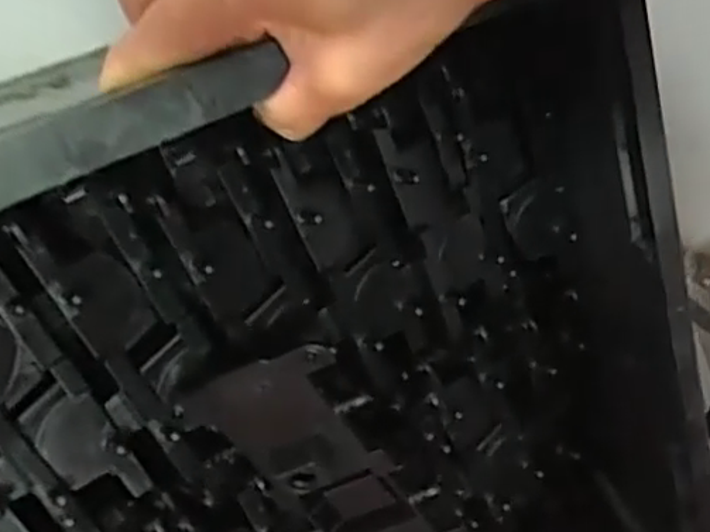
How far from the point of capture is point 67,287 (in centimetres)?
33.8

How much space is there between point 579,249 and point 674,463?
14.7cm

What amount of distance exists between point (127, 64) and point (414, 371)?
0.717 feet

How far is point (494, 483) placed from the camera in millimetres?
478

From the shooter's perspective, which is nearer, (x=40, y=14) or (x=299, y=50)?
(x=299, y=50)

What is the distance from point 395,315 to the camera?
0.422 meters

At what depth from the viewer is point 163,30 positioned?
10.74 inches

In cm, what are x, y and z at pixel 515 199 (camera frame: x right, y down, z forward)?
(8.4, -3.3, 43.2)

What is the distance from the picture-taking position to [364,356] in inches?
15.92

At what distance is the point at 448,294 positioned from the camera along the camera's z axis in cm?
41.5

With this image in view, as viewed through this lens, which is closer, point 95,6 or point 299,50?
point 299,50

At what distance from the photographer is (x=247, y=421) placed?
352 mm

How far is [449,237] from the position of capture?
434mm

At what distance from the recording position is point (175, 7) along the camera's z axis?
0.267 m

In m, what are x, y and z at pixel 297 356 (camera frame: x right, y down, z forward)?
(-0.022, 0.036, 0.330)

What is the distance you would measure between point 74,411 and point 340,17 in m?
0.192

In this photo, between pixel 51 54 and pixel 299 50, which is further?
pixel 51 54

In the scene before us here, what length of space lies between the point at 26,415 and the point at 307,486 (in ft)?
0.373

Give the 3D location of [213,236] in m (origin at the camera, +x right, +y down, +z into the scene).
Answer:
(-0.059, -0.012, 0.367)

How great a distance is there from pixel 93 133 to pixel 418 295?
20.8 centimetres
